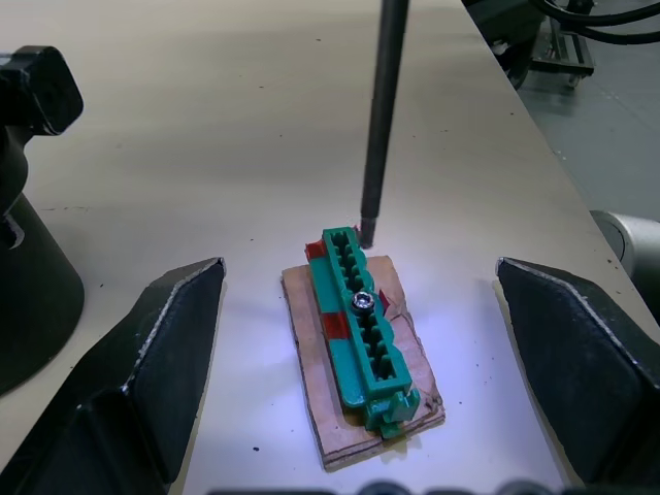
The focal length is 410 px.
From where the picture was taken, the point at (326, 189) is about 13.7 centimeters away.
Relative to the camera, the point at (418, 316) sits at a depth of 10.3 centimeters.
Of the point at (568, 194) and the point at (144, 461), the one nearer the lens is the point at (144, 461).
The distance between the camera and the point at (472, 436) comes out to 8.3 centimeters.
The image puts the point at (68, 332) at a depth of 9.8 centimeters.
